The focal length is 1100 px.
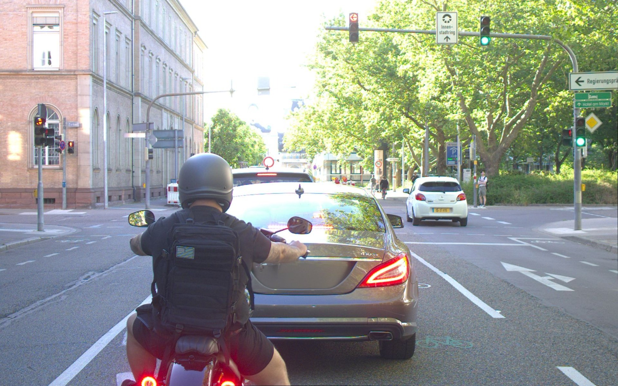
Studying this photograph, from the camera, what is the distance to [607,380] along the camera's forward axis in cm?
833

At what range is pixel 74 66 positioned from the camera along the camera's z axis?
159 feet

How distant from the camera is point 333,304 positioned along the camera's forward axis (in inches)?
311

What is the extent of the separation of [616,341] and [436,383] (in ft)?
9.33

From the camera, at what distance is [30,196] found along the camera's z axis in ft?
159

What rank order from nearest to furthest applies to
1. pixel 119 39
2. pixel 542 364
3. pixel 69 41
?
pixel 542 364
pixel 69 41
pixel 119 39

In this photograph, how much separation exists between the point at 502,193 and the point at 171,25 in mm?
26806

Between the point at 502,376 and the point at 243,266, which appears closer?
the point at 243,266

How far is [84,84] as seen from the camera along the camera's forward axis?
1903 inches

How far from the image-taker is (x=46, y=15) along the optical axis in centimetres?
4840

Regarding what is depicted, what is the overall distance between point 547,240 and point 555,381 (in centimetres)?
1849

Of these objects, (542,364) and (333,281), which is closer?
(333,281)

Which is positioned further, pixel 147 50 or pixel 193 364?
pixel 147 50

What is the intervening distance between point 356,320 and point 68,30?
42.9 metres

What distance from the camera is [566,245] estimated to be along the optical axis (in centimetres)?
2511

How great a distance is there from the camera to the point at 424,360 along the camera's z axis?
9.08 m

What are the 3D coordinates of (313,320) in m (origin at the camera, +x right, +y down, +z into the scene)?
(0.05, 0.93, 7.86)

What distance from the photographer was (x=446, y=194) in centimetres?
3208

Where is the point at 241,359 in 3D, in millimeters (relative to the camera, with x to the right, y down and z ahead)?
(-294, 763, 4964)

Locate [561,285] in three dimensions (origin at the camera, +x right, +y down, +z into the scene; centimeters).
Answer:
(360, 136, 1559)

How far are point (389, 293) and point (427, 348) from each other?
1747 millimetres

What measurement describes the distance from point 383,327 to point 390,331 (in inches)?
2.9

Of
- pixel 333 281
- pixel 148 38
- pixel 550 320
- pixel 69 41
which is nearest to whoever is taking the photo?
pixel 333 281
